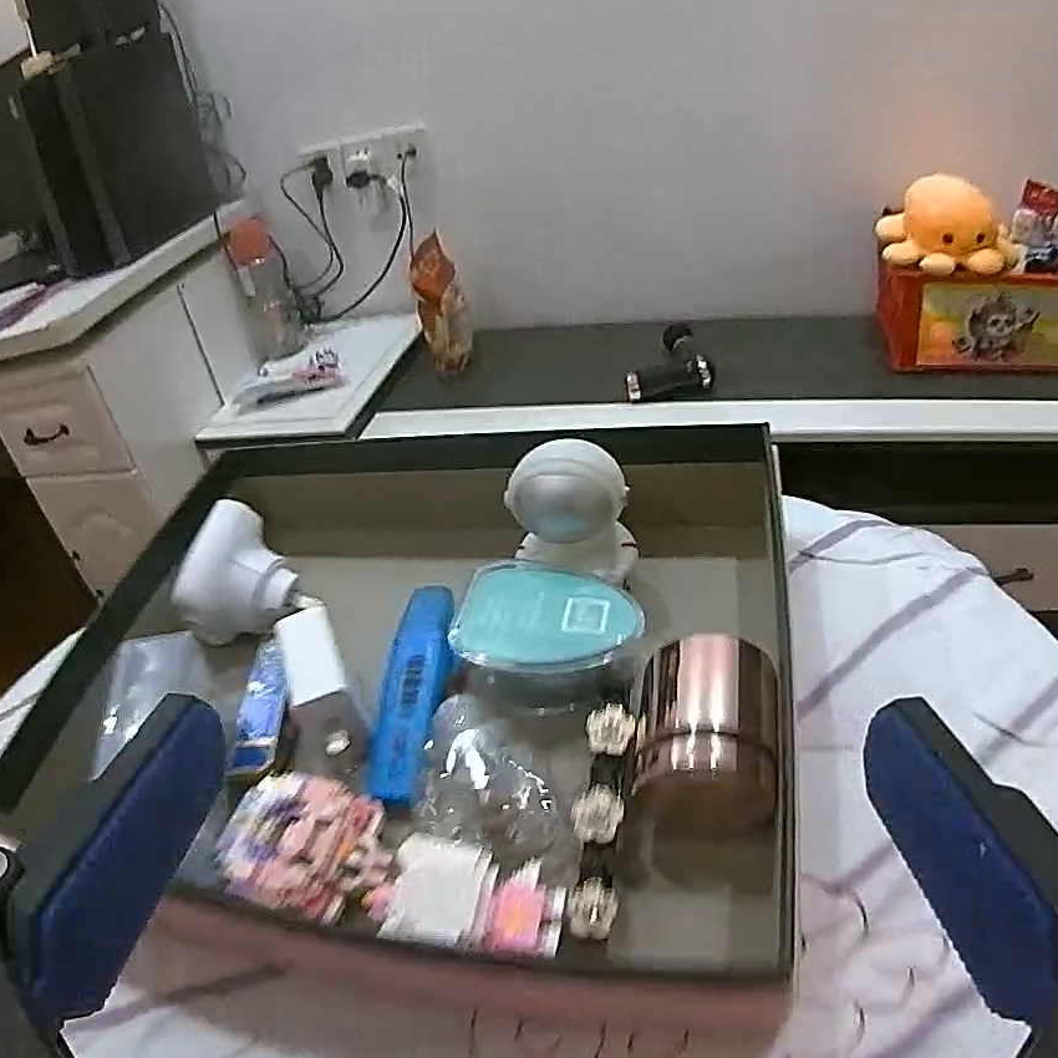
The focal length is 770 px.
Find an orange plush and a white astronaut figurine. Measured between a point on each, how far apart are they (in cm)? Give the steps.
Orange plush: at (944, 227), depth ≈ 91.5 cm
White astronaut figurine: at (570, 491), depth ≈ 30.4 cm
Difference in the image plane ≈ 65.5 cm
Depth difference = 91.5 − 30.4 = 61.1 cm
Total distance = √(difference in the image plane² + depth difference²) = √(65.5² + 61.1²) = 89.6 cm
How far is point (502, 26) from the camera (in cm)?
106.6
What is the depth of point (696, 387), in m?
1.065
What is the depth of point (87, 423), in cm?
101.3
